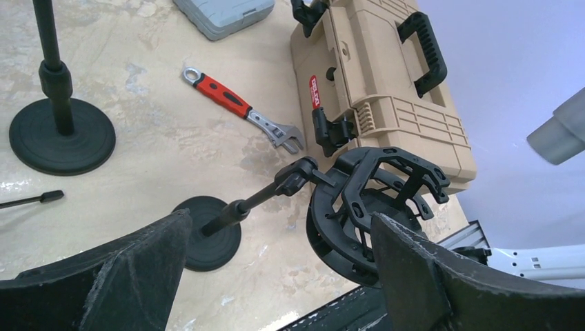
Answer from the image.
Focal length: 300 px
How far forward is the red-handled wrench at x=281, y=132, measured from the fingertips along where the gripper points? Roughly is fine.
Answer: Approximately 35 cm.
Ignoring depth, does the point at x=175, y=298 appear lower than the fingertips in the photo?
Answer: Yes.
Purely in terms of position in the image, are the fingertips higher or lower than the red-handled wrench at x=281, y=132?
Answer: Lower.
